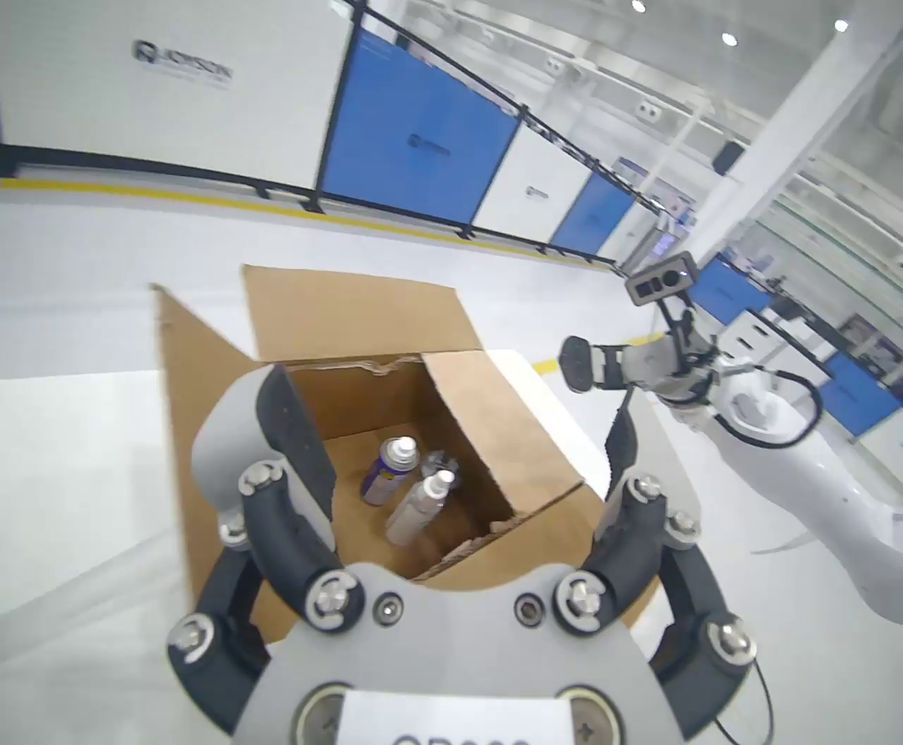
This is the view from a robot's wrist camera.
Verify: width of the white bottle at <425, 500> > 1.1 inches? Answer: Yes
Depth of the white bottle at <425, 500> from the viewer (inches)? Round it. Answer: About 14 inches
